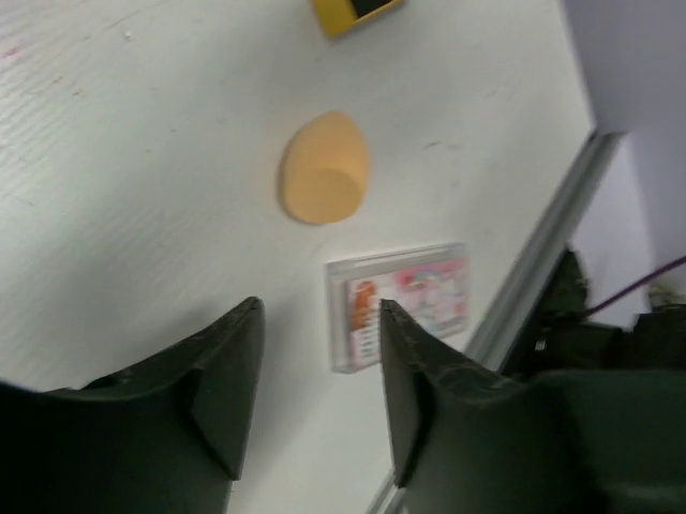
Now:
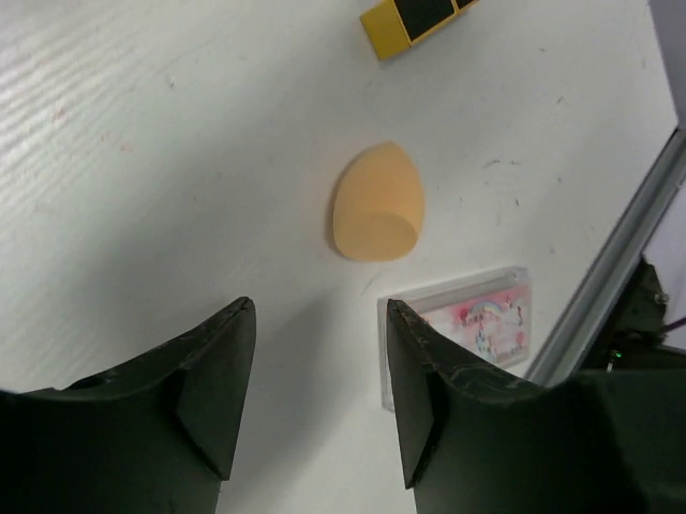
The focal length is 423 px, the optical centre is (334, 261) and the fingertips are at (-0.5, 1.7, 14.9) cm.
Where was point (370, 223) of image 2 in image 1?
[319, 182]
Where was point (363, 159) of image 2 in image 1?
[313, 125]
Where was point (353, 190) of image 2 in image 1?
[303, 152]
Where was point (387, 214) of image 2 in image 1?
[335, 173]
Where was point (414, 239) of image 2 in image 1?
[359, 200]
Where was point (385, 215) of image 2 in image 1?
[333, 174]
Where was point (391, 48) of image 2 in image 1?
[339, 26]
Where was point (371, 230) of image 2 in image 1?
[320, 189]
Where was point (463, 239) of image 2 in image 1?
[406, 213]
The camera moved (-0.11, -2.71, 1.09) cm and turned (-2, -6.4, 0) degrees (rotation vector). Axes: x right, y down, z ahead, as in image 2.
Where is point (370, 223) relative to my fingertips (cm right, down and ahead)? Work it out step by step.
Same point in image 1: (319, 182)
Lens distortion: small
Corrected for the turn = (319, 182) rotated by (2, 6.4, 0) degrees = (366, 166)
Disparity in y = 166 - 223 = -57 px
Pixels from centre = 166 - 261 = -95 px
Depth = (focal length * move down - pixels from centre * move ahead) / disparity = (423 * (-2.71) - (-95) * 1.09) / (-57) = (-1146.33 - (-103.55)) / (-57) = -1042.78 / (-57) = 18.3 cm
Right of the camera = (x - centre x) * depth / focal length = (370 - 334) * 18.3 / 423 = 1.6 cm
Down from the camera = (y - centre y) * depth / focal length = (223 - 261) * 18.3 / 423 = -1.6 cm
From the fingertips = (right, down, depth) - fingertips = (1.6, -1.6, 18.3) - (-0.5, 1.7, 14.9) = (2.1, -3.3, 3.4) cm
Is that point where the fingertips would close? no
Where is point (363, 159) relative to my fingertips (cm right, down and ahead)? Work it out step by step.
Same point in image 1: (313, 125)
Lens distortion: small
Corrected for the turn = (313, 125) rotated by (2, 6.4, 0) degrees = (360, 108)
Disparity in y = 108 - 159 = -51 px
Pixels from centre = 108 - 261 = -153 px
Depth = (focal length * move down - pixels from centre * move ahead) / disparity = (423 * (-2.71) - (-153) * 1.09) / (-51) = (-1146.33 - (-166.77)) / (-51) = -979.56 / (-51) = 19.2 cm
Right of the camera = (x - centre x) * depth / focal length = (363 - 334) * 19.2 / 423 = 1.3 cm
Down from the camera = (y - centre y) * depth / focal length = (159 - 261) * 19.2 / 423 = -4.6 cm
From the fingertips = (right, down, depth) - fingertips = (1.3, -4.6, 19.2) - (-0.5, 1.7, 14.9) = (1.8, -6.3, 4.3) cm
Is that point where the fingertips would close? no
